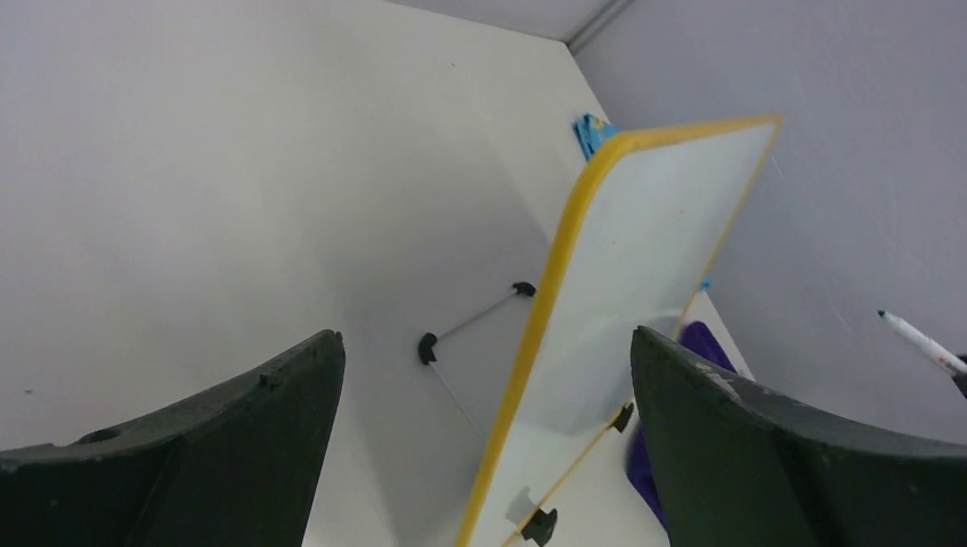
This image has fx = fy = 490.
### left or right: which way must the white marker at (944,364) shift to be centred horizontally in the frame?
Left

### Does a leftward translation of the gripper move it away from the whiteboard at (663,187)?
Yes

### The whiteboard at (663,187) is the goal: which vertical direction on screen gets the white marker at (944,364) there?
Up

